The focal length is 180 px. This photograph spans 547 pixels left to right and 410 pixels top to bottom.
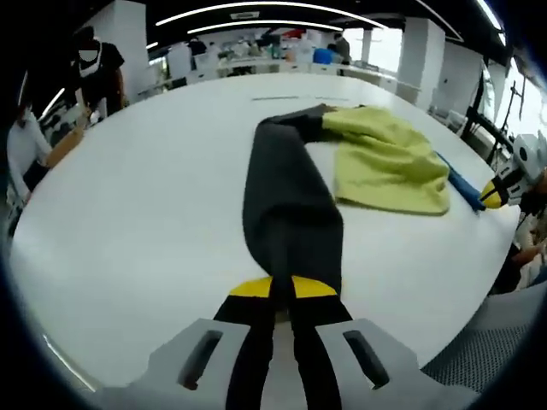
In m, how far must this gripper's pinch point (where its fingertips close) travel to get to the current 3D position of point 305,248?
0.03

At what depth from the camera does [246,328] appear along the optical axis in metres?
0.06

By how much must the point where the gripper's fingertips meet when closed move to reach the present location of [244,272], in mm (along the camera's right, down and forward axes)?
(-25, 4, 5)

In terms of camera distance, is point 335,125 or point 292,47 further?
point 292,47

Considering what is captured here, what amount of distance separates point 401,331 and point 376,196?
0.14 m

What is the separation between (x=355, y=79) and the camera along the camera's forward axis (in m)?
0.87

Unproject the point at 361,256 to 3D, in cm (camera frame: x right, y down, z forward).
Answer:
(6.8, 4.6, 13.6)

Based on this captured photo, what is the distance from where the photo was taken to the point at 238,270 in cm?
13.1

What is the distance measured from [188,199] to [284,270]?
0.13 m

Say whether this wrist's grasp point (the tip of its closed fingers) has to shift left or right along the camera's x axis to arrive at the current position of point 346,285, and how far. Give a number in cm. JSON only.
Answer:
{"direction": "right", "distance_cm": 5.2}

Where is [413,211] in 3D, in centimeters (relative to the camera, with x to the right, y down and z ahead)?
(15.1, 1.1, 16.6)

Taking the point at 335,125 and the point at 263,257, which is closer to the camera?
the point at 263,257

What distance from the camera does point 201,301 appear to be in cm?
11.1

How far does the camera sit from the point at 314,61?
6.486 ft

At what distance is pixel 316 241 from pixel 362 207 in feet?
0.23

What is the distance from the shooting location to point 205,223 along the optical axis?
0.16 m

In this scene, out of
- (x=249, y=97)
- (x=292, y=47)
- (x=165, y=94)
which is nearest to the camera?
(x=249, y=97)

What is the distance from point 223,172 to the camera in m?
0.21

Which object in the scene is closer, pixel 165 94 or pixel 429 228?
pixel 429 228

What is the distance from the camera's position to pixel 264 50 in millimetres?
3808

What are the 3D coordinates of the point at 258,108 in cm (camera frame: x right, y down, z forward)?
(-5.1, -21.8, 38.2)

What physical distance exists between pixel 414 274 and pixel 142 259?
0.25 meters

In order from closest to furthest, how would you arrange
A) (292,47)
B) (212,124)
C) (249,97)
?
(212,124)
(249,97)
(292,47)

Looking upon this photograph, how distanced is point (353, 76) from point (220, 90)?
3201 mm

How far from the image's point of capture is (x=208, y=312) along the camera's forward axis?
0.348 ft

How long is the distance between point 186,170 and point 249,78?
2.534ft

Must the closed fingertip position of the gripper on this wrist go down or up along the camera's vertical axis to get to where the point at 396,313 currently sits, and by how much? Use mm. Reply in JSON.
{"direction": "down", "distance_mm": 36}
